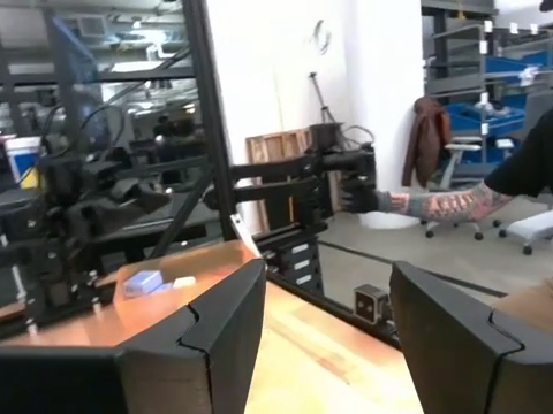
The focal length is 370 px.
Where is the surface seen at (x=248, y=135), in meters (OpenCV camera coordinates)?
(-0.271, -0.701, 3.661)

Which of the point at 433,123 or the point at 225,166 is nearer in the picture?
the point at 225,166

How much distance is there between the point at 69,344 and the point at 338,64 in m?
3.47

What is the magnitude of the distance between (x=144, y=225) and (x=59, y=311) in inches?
15.43

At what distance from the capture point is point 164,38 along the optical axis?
12.336 ft

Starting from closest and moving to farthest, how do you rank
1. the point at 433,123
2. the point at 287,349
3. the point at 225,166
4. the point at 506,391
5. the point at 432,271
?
1. the point at 506,391
2. the point at 287,349
3. the point at 225,166
4. the point at 432,271
5. the point at 433,123

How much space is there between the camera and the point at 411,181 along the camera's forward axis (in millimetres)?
3239

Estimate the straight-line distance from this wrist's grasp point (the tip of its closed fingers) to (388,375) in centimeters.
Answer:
39.4

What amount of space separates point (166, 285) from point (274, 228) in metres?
0.38

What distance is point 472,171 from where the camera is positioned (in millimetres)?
3053

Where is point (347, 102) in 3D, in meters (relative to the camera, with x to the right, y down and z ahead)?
(0.698, -1.023, 3.644)

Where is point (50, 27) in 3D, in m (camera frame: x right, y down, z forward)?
(-0.629, -0.502, 1.059)

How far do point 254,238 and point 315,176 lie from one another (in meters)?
0.23

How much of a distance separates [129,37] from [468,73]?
3335mm

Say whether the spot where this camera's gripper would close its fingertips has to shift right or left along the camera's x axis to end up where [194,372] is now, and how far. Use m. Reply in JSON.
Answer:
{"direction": "left", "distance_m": 0.026}

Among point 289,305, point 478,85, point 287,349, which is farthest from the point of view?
point 478,85

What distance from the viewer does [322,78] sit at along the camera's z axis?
357.6 centimetres

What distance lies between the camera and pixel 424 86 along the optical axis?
11.187 feet

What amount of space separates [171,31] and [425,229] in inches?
124.69

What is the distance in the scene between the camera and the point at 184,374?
1.92 inches

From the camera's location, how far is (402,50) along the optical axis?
3.22 m

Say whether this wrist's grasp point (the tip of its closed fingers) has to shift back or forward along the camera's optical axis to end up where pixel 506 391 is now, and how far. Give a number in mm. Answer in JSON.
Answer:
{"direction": "back", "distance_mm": 54}

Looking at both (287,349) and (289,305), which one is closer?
(287,349)

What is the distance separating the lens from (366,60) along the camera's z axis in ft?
10.54

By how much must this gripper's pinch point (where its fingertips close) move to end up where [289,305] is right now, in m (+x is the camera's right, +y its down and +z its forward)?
(0.009, 0.151, 0.537)

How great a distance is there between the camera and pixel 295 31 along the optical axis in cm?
347.0

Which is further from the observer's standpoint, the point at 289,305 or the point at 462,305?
the point at 289,305
